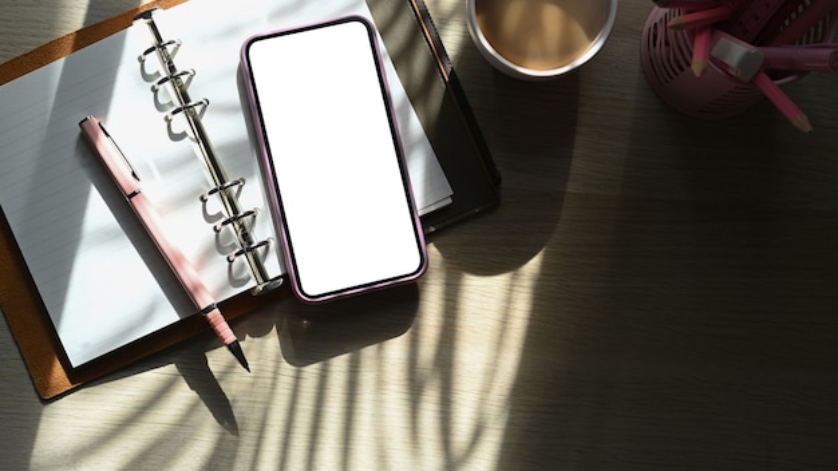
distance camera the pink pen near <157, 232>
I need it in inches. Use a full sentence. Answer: The camera is separated from the pink pen near <157, 232> by 26.4in.
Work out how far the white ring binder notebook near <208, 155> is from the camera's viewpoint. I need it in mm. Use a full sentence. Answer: In camera coordinates, the white ring binder notebook near <208, 155> has a depth of 683mm.
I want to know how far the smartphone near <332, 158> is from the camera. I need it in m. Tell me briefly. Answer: The smartphone near <332, 158> is at a depth of 0.686m.
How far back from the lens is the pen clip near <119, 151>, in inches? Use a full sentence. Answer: The distance from the camera to the pen clip near <119, 151> is 26.9in.
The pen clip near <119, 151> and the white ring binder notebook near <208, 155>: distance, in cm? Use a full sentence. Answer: A straight line from the pen clip near <119, 151> to the white ring binder notebook near <208, 155> would be 4.7cm long.
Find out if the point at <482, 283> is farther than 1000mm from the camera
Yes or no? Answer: no
